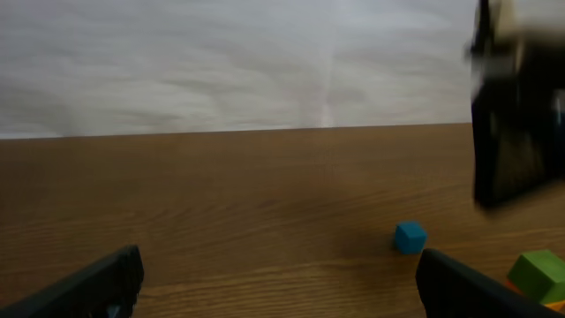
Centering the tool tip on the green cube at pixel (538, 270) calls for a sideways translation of 18.8 centimetres to the right.
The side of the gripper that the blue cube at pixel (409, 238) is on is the right.
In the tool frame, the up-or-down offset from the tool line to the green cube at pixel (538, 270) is 9.2 centimetres down.
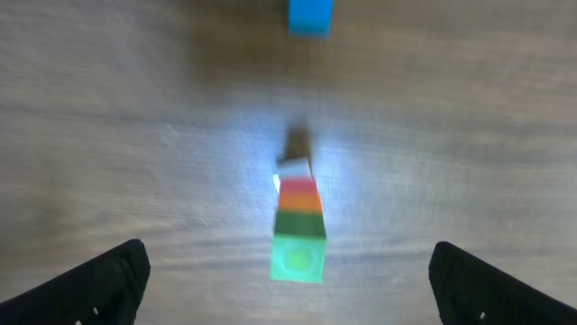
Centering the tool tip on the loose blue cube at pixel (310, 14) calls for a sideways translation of 1.1 centimetres to the right.
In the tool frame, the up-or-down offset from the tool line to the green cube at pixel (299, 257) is 3.2 centimetres down.
